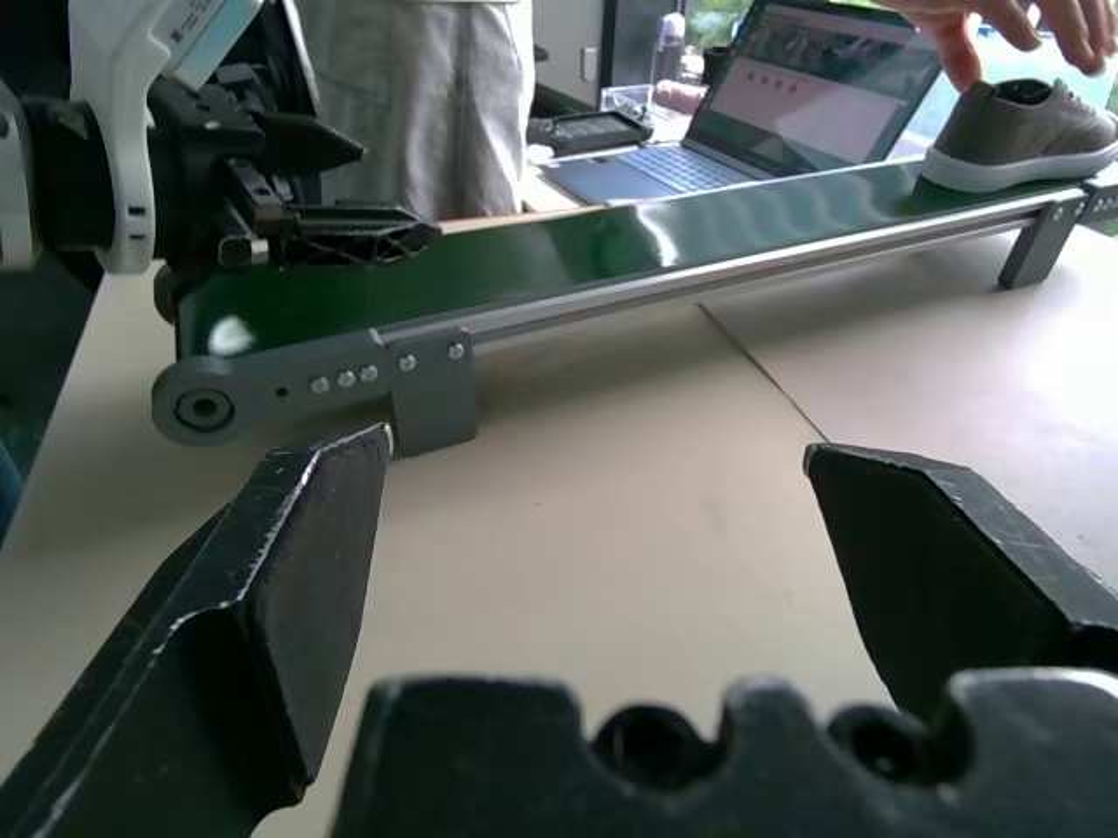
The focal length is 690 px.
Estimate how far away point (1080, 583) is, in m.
0.060
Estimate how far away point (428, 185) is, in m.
0.741
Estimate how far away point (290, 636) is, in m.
0.064
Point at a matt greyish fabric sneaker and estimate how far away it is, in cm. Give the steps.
Position in the image: (1021, 131)
Edges: (1012, 81), (1022, 182)
Size in the image = √((1022 − 1012)² + (182 − 81)²) = 101 px
Real size ≈ 5.7 cm
Distance from the camera = focal length × real size / size in the image = 690 × 5.7 / 101 = 38.9 cm
